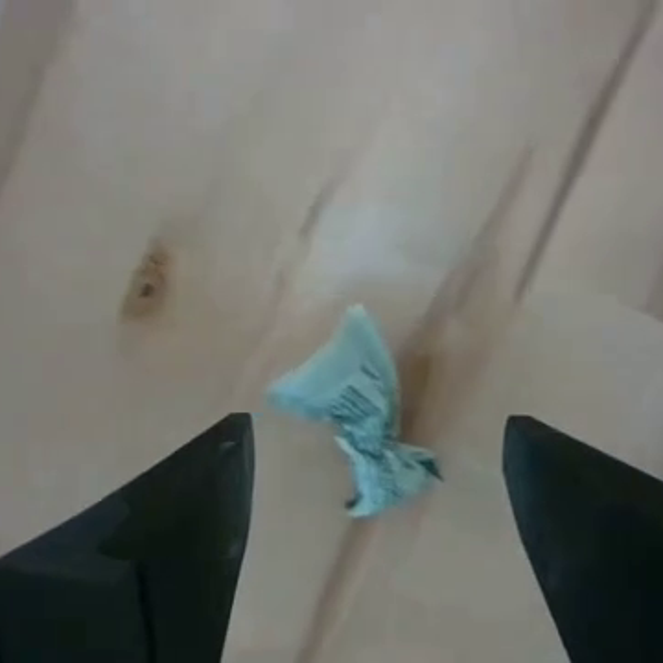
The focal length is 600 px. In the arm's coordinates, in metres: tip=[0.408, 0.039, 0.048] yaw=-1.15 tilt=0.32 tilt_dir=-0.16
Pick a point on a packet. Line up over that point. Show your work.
Packet: at (360, 409)
Going straight down, the gripper lands at: (345, 405)
Gap right in the picture ≈ 0.003 m
Gap up in the picture ≈ -0.001 m
Picture right, in the arm's axes = (cos(yaw), sin(yaw)) = (cos(-1.15), sin(-1.15)) = (0.408, -0.913)
Picture up, in the arm's axes = (-sin(yaw), cos(yaw)) = (0.913, 0.408)
Move = gap right × picture right + gap up × picture up = 0.003 × (0.408, -0.913) + (-0.001) × (0.913, 0.408) = (0.000, -0.003) m
New position = tip + move = (0.408, 0.039) + (0.000, -0.003) = (0.408, 0.036) m
Length of the move = √(0.000² + (-0.003)²) = 0.003 m
Lined up to begin with (within 0.02 m)? 0.003 < 0.02, so yes
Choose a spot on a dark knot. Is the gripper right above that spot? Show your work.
Dark knot: at (148, 282)
Going straight down, the gripper lands at: (345, 405)
Gap right in the picture ≈ -0.045 m
Gap up in the picture ≈ 0.029 m
Picture right, in the arm's axes = (cos(yaw), sin(yaw)) = (cos(-1.15), sin(-1.15)) = (0.408, -0.913)
Picture up, in the arm's axes = (-sin(yaw), cos(yaw)) = (0.913, 0.408)
Move = gap right × picture right + gap up × picture up = -0.045 × (0.408, -0.913) + 0.029 × (0.913, 0.408) = (0.008, 0.053) m
New position = tip + move = (0.408, 0.039) + (0.008, 0.053) = (0.416, 0.092) m
Length of the move = √(0.008² + 0.053²) = 0.054 m
Lined up (within 0.02 m)? 0.054 ≥ 0.02, so no
